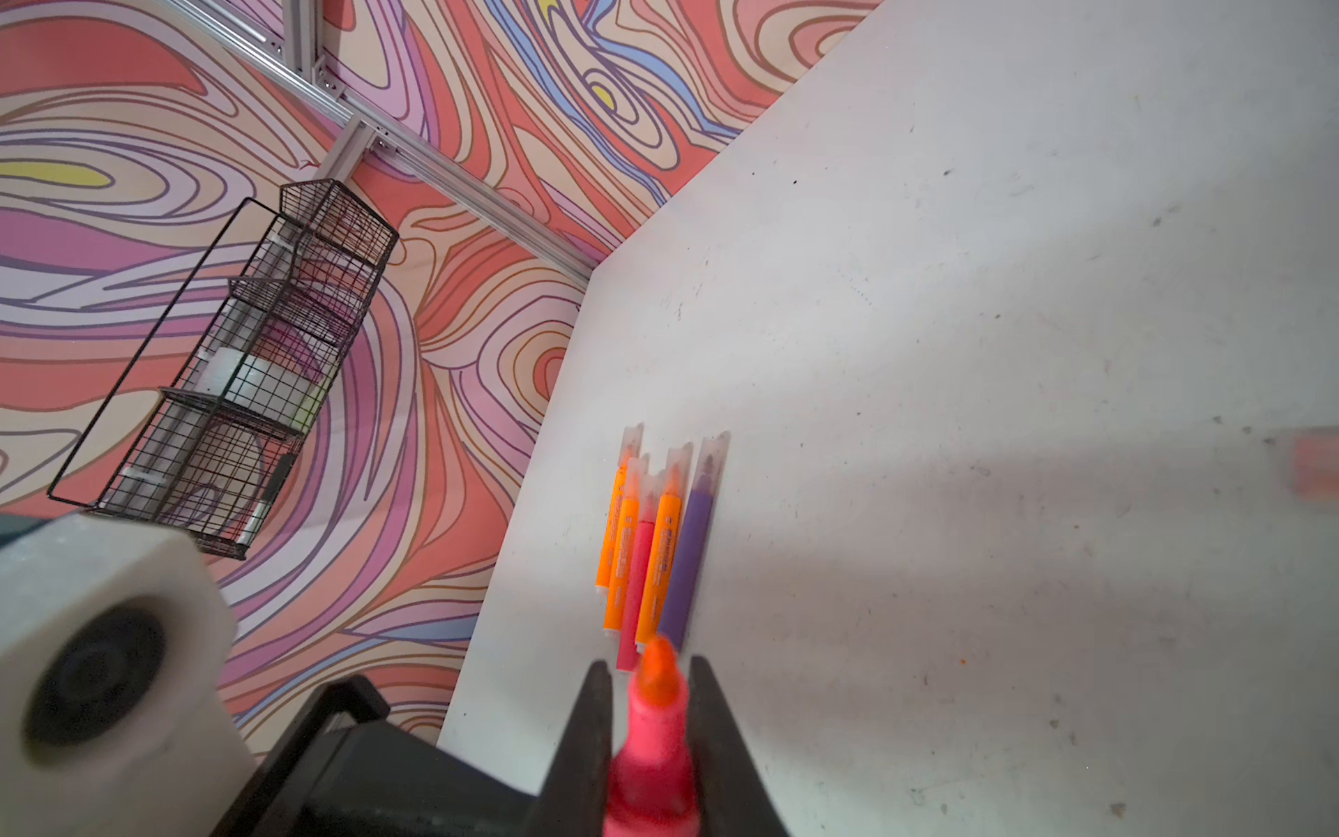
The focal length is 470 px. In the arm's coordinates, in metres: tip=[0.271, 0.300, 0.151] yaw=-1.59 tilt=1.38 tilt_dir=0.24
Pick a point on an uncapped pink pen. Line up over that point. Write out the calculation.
Uncapped pink pen: at (656, 754)
Spot straight below the gripper: (974, 770)
Offset right in the image ≈ 0.019 m (measured in the arm's xy plane; from this camera angle, the point appears left of the landing spot)
Offset up in the image ≈ -0.016 m (measured in the arm's xy plane; from this camera angle, the point appears above the landing spot)
Image right, in the arm's axes = (cos(yaw), sin(yaw)) = (cos(-1.59), sin(-1.59)) = (-0.019, -1.000)
Image up, in the arm's axes = (-sin(yaw), cos(yaw)) = (1.000, -0.019)
Move = offset right × image right + offset up × image up = 0.019 × (-0.019, -1.000) + (-0.016) × (1.000, -0.019) = (-0.016, -0.019) m
New position = tip + move = (0.271, 0.300) + (-0.016, -0.019) = (0.255, 0.281) m
Distance to move = √((-0.016)² + (-0.019)²) = 0.025 m
Lined up before moving (within 0.02 m)? 0.025 ≥ 0.02, so no
